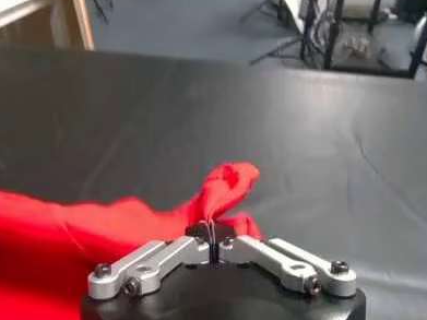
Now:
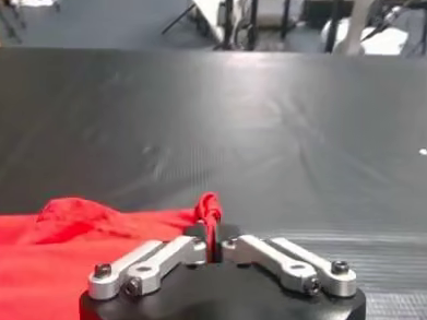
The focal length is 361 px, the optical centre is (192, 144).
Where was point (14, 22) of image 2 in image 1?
[103, 2]
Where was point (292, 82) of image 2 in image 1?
[355, 110]
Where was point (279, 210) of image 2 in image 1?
[316, 239]
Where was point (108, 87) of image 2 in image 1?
[184, 101]
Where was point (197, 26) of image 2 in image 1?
[277, 16]
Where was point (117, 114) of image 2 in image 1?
[189, 128]
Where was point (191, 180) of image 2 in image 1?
[245, 201]
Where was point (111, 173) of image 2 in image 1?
[180, 185]
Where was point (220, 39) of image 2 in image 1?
[300, 31]
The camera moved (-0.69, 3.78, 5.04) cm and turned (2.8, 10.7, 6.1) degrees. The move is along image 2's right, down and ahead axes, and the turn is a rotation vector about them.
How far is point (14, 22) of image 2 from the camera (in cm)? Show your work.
In image 1: (103, 2)
Lens distortion: small
Corrected for the turn = (103, 2) rotated by (-2.8, -10.7, -6.1) degrees = (15, 27)
Shift in y = 27 - 22 = 5 px, too small to triangulate
Depth by eye ≈ 364.8 cm
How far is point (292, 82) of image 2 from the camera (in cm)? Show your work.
In image 1: (355, 110)
Lens distortion: small
Corrected for the turn = (355, 110) rotated by (-2.8, -10.7, -6.1) degrees = (276, 117)
Shift in y = 117 - 82 = 35 px
Pixels from centre = 117 - 144 = -27 px
Depth = (focal length * move down - pixels from centre * move ahead) / shift = (361 * 3.78 - (-27) * 5.04) / 35 = (1364.58 - (-136.08)) / 35 = 1500.66 / 35 = 42.9 cm
